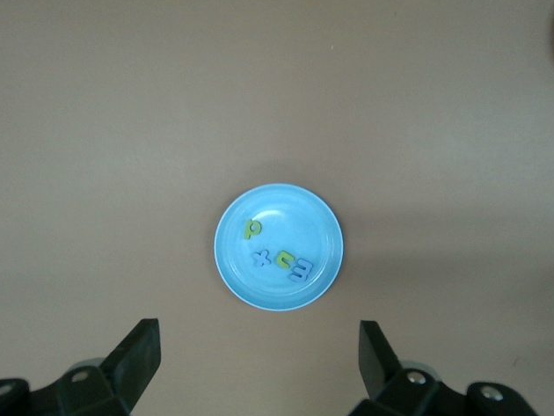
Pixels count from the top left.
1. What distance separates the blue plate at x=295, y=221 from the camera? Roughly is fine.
Looking through the camera, the blue plate at x=295, y=221 is about 54 centimeters away.
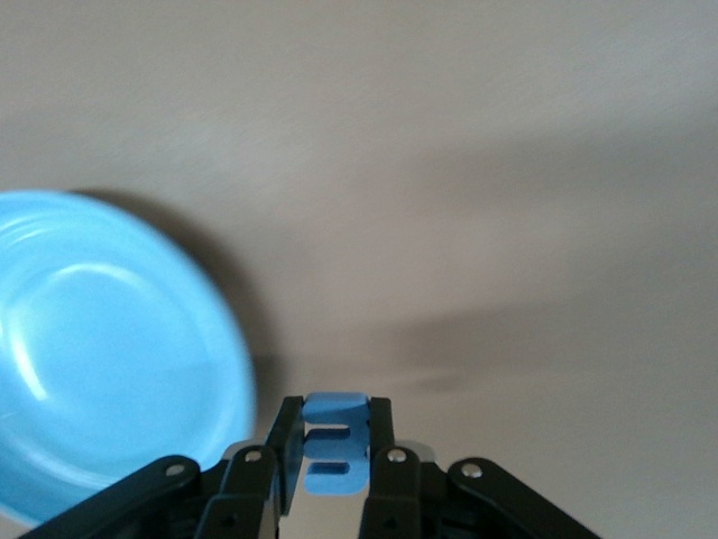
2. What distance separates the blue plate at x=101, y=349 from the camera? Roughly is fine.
Looking through the camera, the blue plate at x=101, y=349 is about 24 centimeters away.
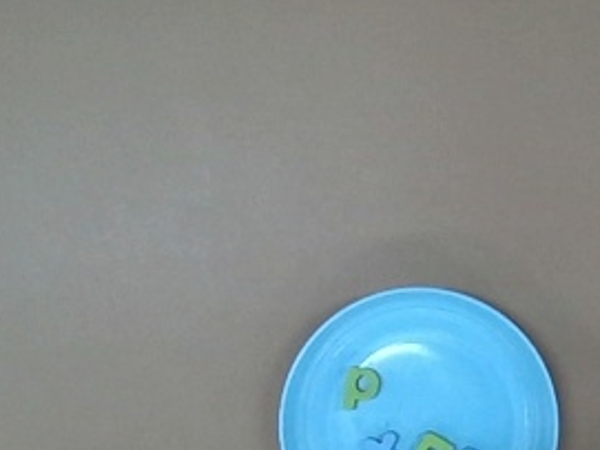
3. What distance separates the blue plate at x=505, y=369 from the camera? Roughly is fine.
Looking through the camera, the blue plate at x=505, y=369 is about 60 centimeters away.
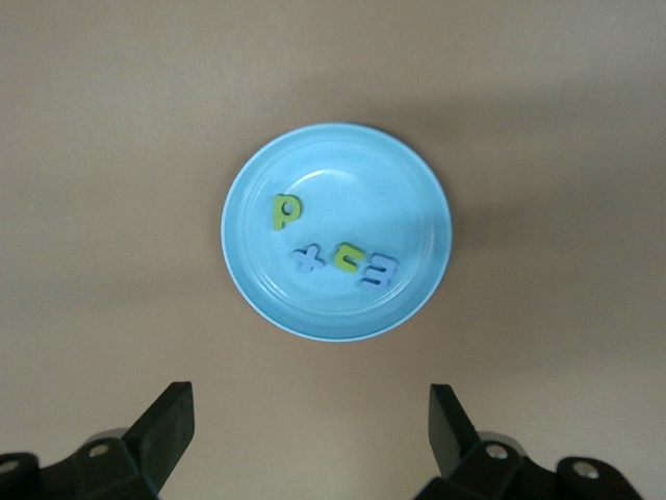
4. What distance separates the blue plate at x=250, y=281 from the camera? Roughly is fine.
Looking through the camera, the blue plate at x=250, y=281 is about 37 centimeters away.
